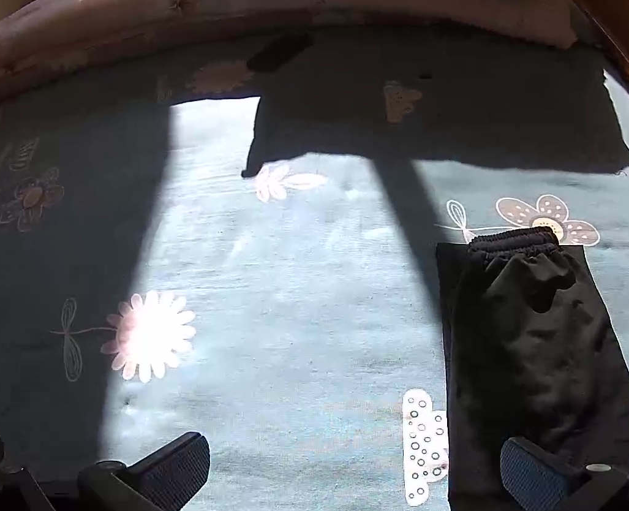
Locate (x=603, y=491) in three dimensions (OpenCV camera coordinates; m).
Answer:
(0.052, 0.041, 0.063)

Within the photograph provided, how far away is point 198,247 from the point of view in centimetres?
66.9

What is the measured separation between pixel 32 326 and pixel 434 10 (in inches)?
39.79

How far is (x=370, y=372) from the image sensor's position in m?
0.522

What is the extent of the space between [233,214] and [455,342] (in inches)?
15.08

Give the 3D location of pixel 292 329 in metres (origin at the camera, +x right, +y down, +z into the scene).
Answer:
(-0.028, 0.093, 0.569)

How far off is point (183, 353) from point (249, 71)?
2.089 ft

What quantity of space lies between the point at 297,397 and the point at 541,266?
337mm

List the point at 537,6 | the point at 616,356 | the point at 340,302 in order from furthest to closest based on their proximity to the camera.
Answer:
the point at 537,6
the point at 340,302
the point at 616,356

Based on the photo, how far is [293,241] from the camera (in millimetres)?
649

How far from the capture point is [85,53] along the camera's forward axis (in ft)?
3.444

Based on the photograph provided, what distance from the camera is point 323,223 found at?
2.165 ft

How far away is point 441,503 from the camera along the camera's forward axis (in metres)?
0.418

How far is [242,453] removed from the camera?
0.484 m

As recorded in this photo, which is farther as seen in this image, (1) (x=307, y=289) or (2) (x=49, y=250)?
(2) (x=49, y=250)

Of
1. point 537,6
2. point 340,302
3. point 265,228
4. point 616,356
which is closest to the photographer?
point 616,356

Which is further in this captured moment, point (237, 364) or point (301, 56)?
point (301, 56)

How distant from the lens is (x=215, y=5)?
0.949m

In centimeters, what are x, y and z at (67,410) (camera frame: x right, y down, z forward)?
(-34.9, 19.7, 54.2)

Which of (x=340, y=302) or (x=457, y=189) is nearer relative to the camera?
(x=340, y=302)

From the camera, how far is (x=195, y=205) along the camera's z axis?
0.718 meters

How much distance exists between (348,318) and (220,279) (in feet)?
0.624

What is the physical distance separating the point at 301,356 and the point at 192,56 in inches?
32.59
